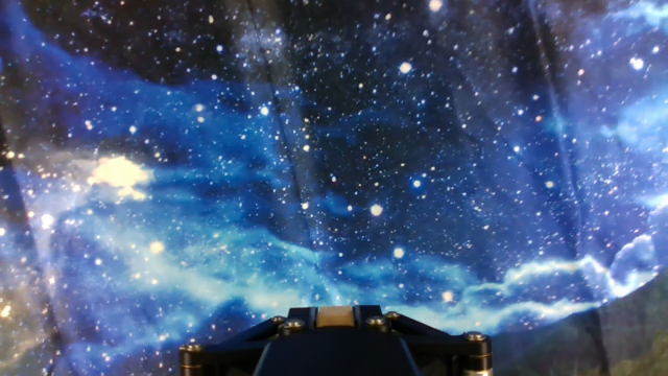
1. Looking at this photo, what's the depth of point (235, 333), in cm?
36.5cm or so.
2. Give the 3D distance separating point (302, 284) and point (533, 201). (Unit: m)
About 0.193m, straight-line.
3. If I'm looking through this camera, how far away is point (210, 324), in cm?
About 36.4cm from the camera.
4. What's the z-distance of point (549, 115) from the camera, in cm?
Maybe 36.8cm.
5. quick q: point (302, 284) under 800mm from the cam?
yes
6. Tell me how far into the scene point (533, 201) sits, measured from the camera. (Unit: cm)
Maybe 37.1cm.
